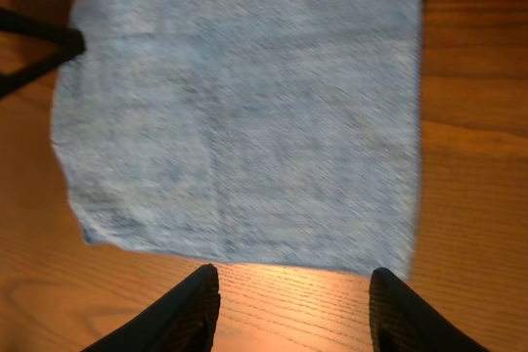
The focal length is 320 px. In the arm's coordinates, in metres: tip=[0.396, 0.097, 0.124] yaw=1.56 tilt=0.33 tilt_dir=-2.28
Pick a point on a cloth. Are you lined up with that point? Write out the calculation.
Cloth: at (236, 109)
Spot straight below the gripper: (343, 184)
Gap right in the image: about -0.079 m
Gap up in the image: about 0.051 m
Image right, in the arm's axes = (cos(yaw), sin(yaw)) = (cos(1.56), sin(1.56)) = (0.011, 1.000)
Image up, in the arm's axes = (-sin(yaw), cos(yaw)) = (-1.000, 0.011)
Move = gap right * image right + gap up * image up = -0.079 * (0.011, 1.000) + 0.051 * (-1.000, 0.011) = (-0.052, -0.078) m
Goal = tip + move = (0.396, 0.097) + (-0.052, -0.078) = (0.344, 0.019) m
Distance to move = sqrt((-0.052)^2 + (-0.078)^2) = 0.094 m
Lined up (within 0.02 m)? 0.094 >= 0.02, so no
